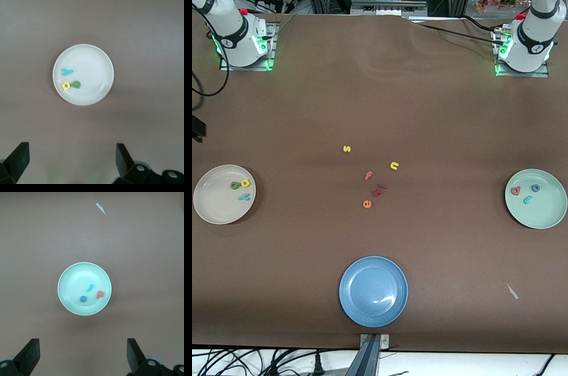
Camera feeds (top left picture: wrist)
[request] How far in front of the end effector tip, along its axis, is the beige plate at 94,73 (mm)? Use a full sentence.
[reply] The beige plate at 94,73 lies ahead of the gripper tips, along the gripper axis, by 347mm.
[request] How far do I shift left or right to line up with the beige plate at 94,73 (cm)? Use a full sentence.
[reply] For the fingers to line up with the beige plate at 94,73, the hand should shift 5cm to the right.
